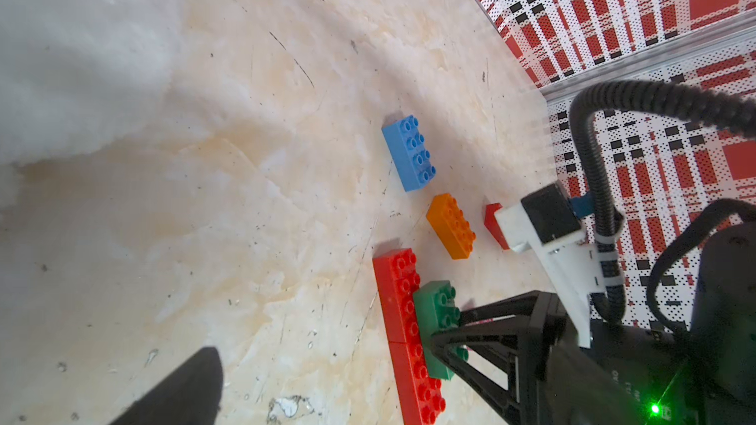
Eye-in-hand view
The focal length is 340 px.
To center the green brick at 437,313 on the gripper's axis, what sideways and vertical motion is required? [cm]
right by 4.2 centimetres and down by 12.4 centimetres
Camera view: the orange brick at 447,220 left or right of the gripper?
right
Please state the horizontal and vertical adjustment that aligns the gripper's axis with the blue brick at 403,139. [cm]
right by 1.9 centimetres and down by 2.8 centimetres
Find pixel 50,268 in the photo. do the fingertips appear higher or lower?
lower
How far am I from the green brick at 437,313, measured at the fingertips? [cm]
18.4 centimetres
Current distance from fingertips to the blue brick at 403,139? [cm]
23.8 centimetres
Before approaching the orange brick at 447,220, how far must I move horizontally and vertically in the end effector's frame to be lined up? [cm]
right by 6.6 centimetres and down by 10.8 centimetres
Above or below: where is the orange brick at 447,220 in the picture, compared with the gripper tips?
above
